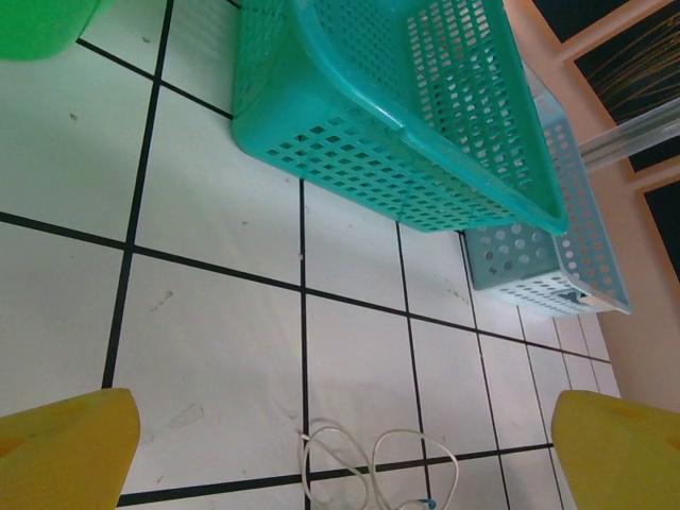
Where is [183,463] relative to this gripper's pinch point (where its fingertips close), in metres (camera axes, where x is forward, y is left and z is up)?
(0.079, 0.066, -0.051)

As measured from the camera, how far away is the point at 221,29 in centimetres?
27.3

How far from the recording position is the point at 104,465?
82 millimetres

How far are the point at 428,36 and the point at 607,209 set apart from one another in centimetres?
52.3

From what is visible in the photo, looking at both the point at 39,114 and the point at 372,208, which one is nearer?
the point at 39,114

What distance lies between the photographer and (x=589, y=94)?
0.663m

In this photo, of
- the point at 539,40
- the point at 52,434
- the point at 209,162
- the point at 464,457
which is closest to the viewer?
the point at 52,434

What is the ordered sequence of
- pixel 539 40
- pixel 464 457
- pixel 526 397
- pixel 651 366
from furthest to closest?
pixel 651 366 → pixel 539 40 → pixel 526 397 → pixel 464 457

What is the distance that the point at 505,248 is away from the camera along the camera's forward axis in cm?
37.9

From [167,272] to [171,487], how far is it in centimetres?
9.1

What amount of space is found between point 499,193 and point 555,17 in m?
0.454

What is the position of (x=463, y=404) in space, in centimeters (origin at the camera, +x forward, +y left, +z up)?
(32.6, -9.8, -11.5)

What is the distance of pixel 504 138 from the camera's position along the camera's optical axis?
0.351 metres

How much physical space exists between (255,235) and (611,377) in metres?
0.612

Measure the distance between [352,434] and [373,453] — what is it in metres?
0.019

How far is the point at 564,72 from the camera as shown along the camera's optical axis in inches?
24.39

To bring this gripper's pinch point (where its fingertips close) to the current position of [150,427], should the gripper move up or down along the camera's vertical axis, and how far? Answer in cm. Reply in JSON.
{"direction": "down", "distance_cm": 3.5}

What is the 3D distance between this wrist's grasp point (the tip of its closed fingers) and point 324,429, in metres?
0.147

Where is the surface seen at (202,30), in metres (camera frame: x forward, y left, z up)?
(0.261, 0.085, 0.142)

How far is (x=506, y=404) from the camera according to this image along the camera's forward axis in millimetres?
372

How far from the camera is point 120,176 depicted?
0.194m

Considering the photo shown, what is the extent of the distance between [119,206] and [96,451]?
0.446 feet

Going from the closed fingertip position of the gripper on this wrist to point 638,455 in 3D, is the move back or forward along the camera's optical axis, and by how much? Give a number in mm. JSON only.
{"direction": "back", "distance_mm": 24}

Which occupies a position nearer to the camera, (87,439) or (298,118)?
(87,439)

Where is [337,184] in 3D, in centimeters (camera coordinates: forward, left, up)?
(27.5, 0.0, 4.8)

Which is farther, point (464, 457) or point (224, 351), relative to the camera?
point (464, 457)

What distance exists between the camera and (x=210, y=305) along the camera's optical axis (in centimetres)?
20.5
